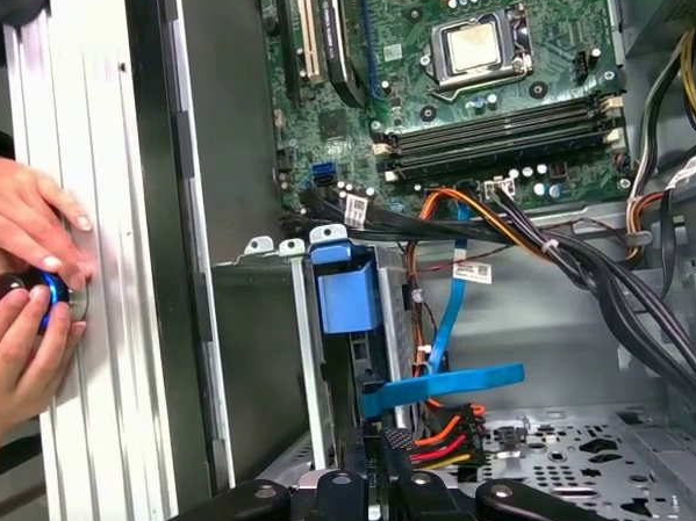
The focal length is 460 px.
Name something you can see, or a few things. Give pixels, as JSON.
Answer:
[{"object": "blue flat cable", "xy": [439, 389]}]

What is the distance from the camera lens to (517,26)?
1.054ft

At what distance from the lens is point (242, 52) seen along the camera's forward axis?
1.046 feet

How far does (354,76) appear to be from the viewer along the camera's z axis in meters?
0.307

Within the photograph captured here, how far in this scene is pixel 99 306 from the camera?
0.434 metres

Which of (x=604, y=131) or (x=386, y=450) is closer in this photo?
(x=386, y=450)

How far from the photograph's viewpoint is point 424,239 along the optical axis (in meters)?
0.282

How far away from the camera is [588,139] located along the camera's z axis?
0.288m

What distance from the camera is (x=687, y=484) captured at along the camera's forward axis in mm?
200

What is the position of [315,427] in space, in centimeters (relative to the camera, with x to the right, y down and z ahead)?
(-1.5, 7.7, 20.9)

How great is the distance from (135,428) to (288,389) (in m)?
0.192

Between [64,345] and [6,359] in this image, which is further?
[64,345]

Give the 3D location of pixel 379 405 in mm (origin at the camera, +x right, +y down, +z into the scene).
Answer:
(11, 50, 157)

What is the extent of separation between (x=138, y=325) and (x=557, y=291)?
357 millimetres

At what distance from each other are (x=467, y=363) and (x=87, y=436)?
0.364 meters

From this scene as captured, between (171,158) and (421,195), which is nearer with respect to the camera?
(171,158)

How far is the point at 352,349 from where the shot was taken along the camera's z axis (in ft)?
0.682

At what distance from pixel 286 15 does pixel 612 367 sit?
356 millimetres
